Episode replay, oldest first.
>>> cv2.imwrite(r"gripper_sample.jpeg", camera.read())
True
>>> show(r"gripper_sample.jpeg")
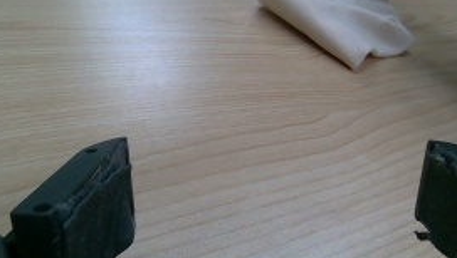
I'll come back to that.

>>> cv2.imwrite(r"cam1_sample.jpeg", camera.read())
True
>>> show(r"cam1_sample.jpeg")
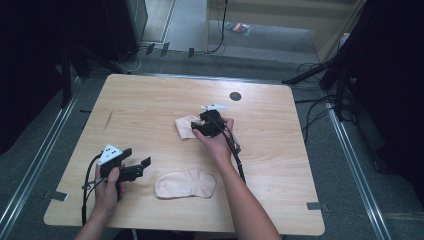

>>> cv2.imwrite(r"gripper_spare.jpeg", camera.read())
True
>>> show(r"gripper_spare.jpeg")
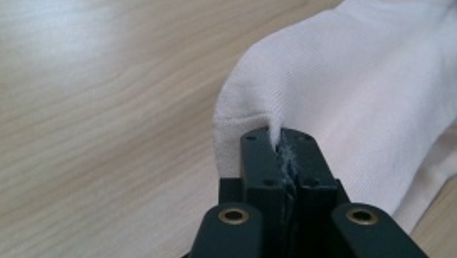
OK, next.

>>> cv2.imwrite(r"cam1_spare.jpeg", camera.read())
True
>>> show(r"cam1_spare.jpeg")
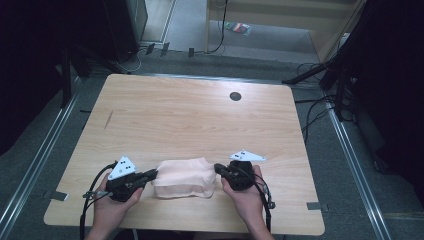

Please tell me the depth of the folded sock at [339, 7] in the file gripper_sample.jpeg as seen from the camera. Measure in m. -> Judging by eye, the folded sock at [339, 7] in the file gripper_sample.jpeg is 0.244 metres from the camera.
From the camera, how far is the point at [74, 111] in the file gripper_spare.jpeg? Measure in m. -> From where the picture was taken, the point at [74, 111] in the file gripper_spare.jpeg is about 0.196 metres away.
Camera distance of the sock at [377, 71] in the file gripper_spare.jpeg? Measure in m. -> The sock at [377, 71] in the file gripper_spare.jpeg lies at roughly 0.155 metres from the camera.
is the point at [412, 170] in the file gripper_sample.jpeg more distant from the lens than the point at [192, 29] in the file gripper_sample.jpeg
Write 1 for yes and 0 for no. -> 0
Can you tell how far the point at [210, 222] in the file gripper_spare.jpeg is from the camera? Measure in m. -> The distance between the lens and the point at [210, 222] in the file gripper_spare.jpeg is 0.072 metres.
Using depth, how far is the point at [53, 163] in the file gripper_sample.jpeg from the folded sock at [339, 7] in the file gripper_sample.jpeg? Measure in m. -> The direct distance between the point at [53, 163] in the file gripper_sample.jpeg and the folded sock at [339, 7] in the file gripper_sample.jpeg works out to 0.199 metres.
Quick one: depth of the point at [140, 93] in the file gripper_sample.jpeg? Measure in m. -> Measured from the camera, the point at [140, 93] in the file gripper_sample.jpeg is 0.173 metres away.
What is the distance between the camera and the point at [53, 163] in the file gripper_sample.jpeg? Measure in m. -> The camera sees the point at [53, 163] in the file gripper_sample.jpeg at a depth of 0.136 metres.
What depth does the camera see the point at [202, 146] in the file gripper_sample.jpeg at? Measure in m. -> The point at [202, 146] in the file gripper_sample.jpeg is at a depth of 0.157 metres.
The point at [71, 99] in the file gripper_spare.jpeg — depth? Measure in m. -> The depth of the point at [71, 99] in the file gripper_spare.jpeg is 0.201 metres.
